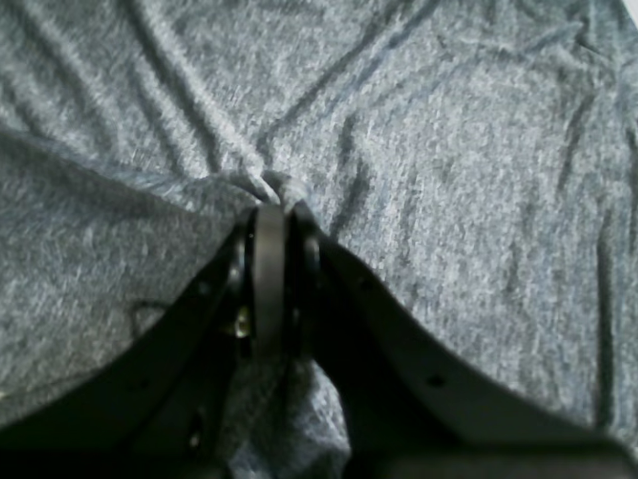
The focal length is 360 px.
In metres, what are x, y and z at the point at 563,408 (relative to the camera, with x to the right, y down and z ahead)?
(0.115, 0.080, 0.184)

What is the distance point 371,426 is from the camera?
7.1 centimetres

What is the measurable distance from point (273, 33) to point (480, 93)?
4.85 inches

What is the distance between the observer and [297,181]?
191mm

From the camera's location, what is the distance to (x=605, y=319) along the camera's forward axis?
0.645 ft

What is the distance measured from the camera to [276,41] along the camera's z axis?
0.681 feet

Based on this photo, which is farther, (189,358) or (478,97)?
(478,97)

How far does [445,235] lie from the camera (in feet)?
0.646

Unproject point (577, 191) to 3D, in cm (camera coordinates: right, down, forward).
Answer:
(13.8, -2.6, 20.9)

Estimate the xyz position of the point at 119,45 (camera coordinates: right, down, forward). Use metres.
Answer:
(-0.114, -0.111, 0.197)

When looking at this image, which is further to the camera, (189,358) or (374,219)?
(374,219)

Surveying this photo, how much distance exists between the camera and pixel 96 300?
16.7cm

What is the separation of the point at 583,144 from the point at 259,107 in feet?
0.592

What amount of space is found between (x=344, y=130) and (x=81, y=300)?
0.161 m

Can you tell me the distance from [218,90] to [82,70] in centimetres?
7.8

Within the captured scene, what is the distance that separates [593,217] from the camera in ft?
0.682

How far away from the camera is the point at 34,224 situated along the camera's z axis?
17.2cm

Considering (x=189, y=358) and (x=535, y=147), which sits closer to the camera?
(x=189, y=358)

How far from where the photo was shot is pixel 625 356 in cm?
19.4

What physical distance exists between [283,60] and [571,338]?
209 mm

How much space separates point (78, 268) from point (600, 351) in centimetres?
26.2
